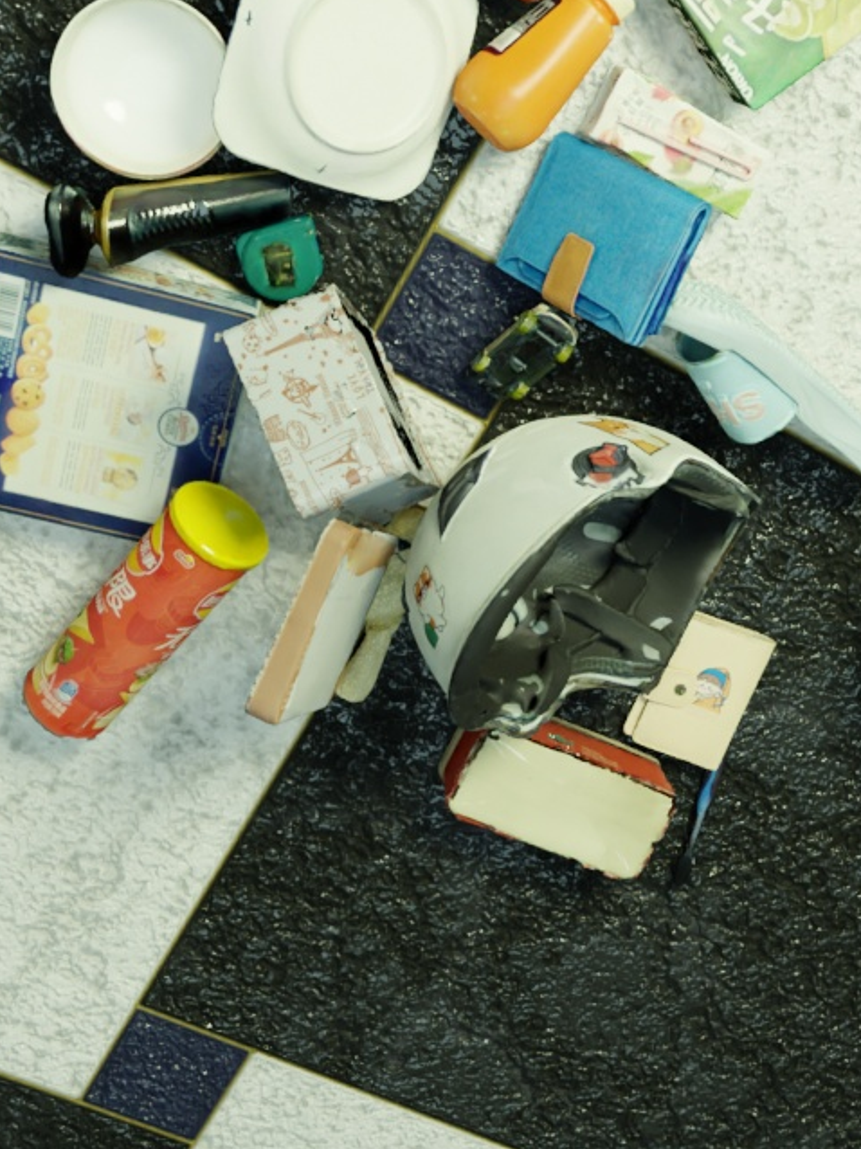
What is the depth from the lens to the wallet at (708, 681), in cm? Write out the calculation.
Edges: (727, 621), (664, 755)
Real span across the line of sight ≈ 11.5 cm
Apparent span = √((727 - 664)² + (755 - 621)²) = 148 px
Focal length ≈ 1650 px
Distance = focal length · real span / apparent span = 1650 · 11.5 / 148 = 128.2 cm
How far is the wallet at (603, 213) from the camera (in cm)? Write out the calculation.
Edges: (523, 197), (684, 277)
Real span across the line of sight ≈ 11.9 cm
Apparent span = √((684 - 523)² + (277 - 197)²) = 180 px
Distance = focal length · real span / apparent span = 1650 · 11.9 / 180 = 109.1 cm
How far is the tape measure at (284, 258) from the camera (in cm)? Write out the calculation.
Edges: (242, 274), (320, 247)
Real span across the line of sight ≈ 5.6 cm
Apparent span = √((320 - 242)² + (274 - 247)²) = 83 px
Distance = focal length · real span / apparent span = 1650 · 5.6 / 83 = 111.3 cm
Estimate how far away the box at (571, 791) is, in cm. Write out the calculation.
Edges: (446, 750), (664, 834)
Real span across the line of sight ≈ 17.9 cm
Apparent span = √((664 - 446)² + (834 - 750)²) = 234 px
Distance = focal length · real span / apparent span = 1650 · 17.9 / 234 = 126.2 cm
